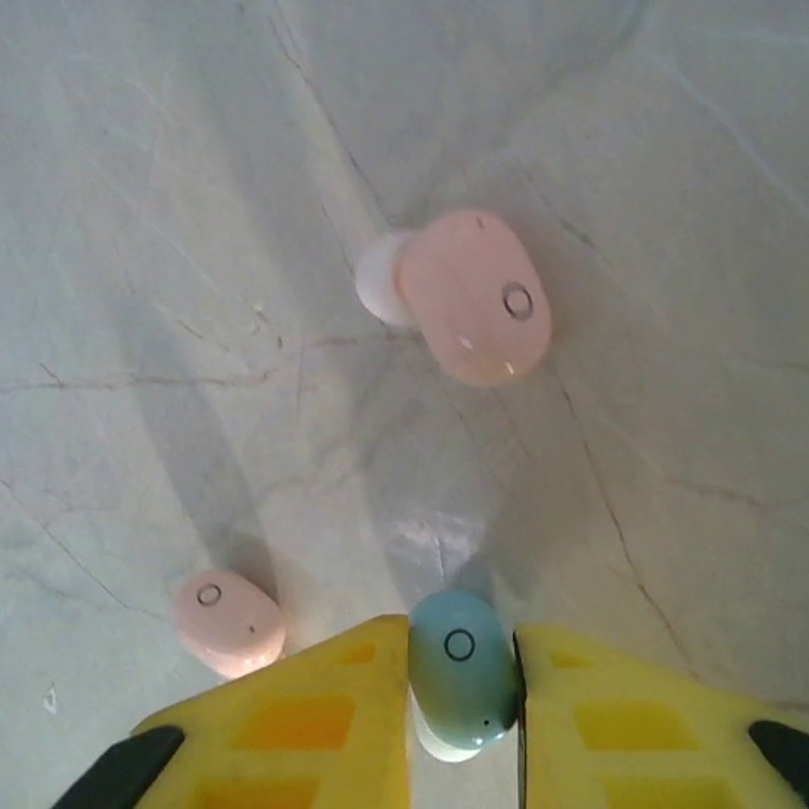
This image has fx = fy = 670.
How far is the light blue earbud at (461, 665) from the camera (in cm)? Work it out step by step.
Real size ≈ 2.1 cm
Edge pixels: (448, 591), (478, 751)
Size in the image = √((478 - 448)² + (751 - 591)²) = 163 px
Depth = focal length · real size / size in the image = 670 · 2.1 / 163 = 8.6 cm
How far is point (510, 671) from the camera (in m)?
0.089
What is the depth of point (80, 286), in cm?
13.2
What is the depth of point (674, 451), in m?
0.083
